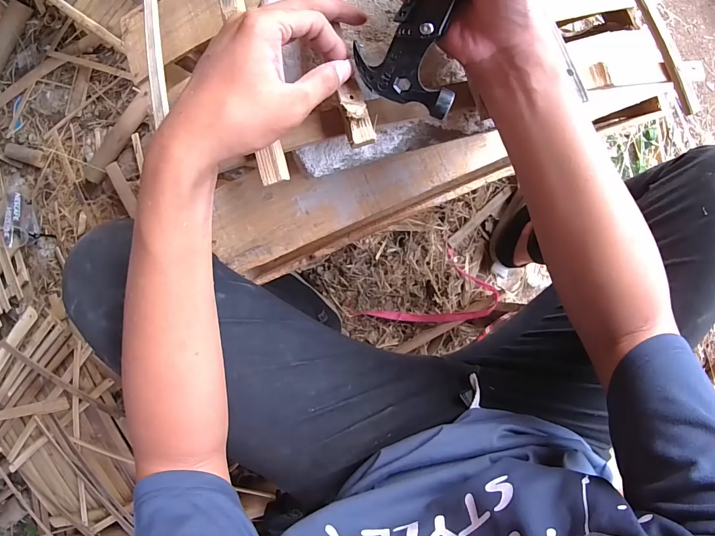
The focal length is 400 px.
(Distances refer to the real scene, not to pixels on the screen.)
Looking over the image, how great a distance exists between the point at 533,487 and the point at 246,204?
0.359 m

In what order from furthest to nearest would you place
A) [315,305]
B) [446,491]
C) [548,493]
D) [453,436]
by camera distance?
1. [315,305]
2. [453,436]
3. [446,491]
4. [548,493]

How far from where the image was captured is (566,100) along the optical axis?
8.66 inches

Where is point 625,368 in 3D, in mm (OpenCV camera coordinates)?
(198, 75, 244)

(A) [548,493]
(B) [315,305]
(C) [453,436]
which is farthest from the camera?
(B) [315,305]

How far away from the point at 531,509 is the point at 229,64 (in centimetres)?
32.8

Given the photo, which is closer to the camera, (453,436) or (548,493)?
(548,493)

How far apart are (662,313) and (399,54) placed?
272mm

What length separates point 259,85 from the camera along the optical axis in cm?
20.1

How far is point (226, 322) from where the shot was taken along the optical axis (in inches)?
13.28

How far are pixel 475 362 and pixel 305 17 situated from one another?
0.362 m

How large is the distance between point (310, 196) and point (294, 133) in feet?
0.371

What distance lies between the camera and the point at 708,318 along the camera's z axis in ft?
0.911

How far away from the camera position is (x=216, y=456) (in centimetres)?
28.2

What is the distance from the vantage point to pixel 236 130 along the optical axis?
0.663ft

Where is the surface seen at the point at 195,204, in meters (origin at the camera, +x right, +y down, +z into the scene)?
(-0.095, -0.037, 0.219)

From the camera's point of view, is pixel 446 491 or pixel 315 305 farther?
pixel 315 305

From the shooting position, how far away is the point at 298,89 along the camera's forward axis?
0.696ft

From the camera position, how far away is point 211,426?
0.268m

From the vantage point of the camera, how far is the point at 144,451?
0.805 ft

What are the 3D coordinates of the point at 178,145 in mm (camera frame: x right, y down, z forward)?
(-97, -66, 195)

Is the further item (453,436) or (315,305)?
(315,305)

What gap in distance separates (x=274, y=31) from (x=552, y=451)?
38.4cm
